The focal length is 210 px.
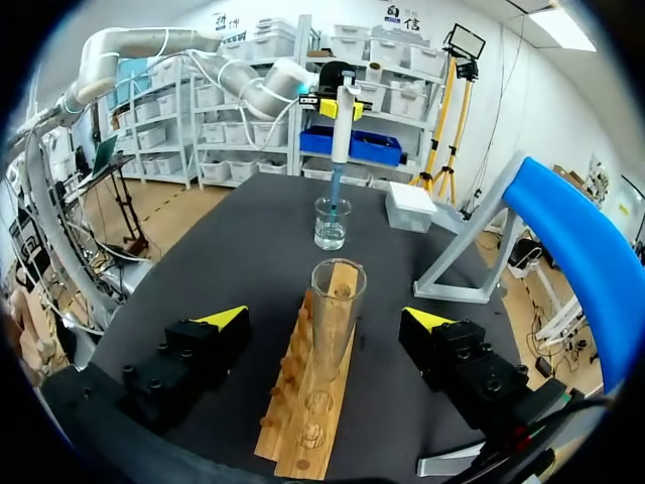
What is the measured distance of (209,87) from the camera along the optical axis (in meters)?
1.45

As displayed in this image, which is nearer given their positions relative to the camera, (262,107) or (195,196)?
(262,107)

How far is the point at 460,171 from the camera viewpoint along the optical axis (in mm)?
1989

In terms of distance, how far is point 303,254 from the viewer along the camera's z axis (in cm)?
38.8

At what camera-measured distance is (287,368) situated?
7.76 inches

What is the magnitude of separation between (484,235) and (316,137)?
2100 mm

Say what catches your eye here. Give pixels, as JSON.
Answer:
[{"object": "test tube", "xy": [337, 293]}]

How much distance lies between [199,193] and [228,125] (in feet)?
2.86

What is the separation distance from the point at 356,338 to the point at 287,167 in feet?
5.99

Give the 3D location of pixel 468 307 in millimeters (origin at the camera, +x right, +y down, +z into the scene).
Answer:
(253, 128, 304)

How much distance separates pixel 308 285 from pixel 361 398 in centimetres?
19.0

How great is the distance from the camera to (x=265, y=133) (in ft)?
5.50

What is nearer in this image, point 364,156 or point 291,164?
point 364,156

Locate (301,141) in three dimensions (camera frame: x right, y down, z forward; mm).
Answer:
(-206, -772, 1621)

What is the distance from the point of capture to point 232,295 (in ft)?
0.97

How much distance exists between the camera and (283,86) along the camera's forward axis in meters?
0.41

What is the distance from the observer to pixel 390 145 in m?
1.81

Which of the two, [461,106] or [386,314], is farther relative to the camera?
[461,106]
